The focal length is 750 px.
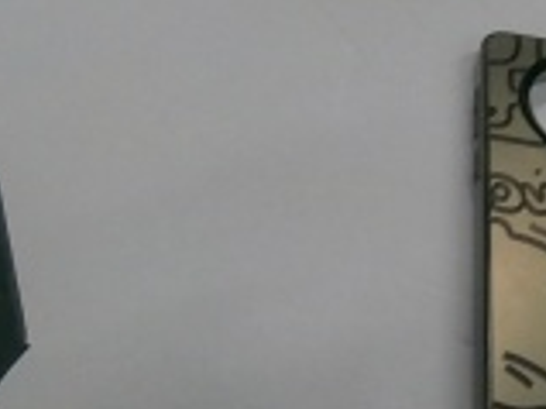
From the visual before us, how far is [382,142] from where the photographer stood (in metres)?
0.23

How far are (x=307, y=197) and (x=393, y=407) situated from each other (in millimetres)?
68

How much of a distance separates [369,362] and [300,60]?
11.5cm

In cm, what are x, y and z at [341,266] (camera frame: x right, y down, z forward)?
(1.9, 1.7, 20.1)

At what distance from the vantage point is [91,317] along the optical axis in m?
0.19

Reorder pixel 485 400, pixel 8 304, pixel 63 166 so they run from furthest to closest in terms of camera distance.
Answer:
pixel 63 166
pixel 485 400
pixel 8 304

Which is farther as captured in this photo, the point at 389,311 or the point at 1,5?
the point at 1,5

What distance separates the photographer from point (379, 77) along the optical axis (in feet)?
0.82

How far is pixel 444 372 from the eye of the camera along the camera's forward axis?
181mm

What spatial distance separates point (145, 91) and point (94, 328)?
0.09 m

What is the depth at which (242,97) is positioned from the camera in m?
0.24

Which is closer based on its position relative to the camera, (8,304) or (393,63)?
(8,304)

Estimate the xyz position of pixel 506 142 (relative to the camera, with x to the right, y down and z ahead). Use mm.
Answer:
(70, -19, 218)

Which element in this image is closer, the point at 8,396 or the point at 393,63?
the point at 8,396

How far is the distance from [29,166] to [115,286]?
0.161 ft

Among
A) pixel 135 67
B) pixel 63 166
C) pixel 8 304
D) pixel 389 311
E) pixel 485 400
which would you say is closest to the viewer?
pixel 8 304

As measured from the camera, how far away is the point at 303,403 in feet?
0.57

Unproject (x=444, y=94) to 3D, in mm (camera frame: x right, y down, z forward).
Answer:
(58, -37, 248)

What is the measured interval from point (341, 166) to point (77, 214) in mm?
76

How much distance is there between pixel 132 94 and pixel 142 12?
4.2cm

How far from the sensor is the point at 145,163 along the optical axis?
0.727ft

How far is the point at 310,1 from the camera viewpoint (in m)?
0.28

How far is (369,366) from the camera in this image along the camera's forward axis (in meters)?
0.18
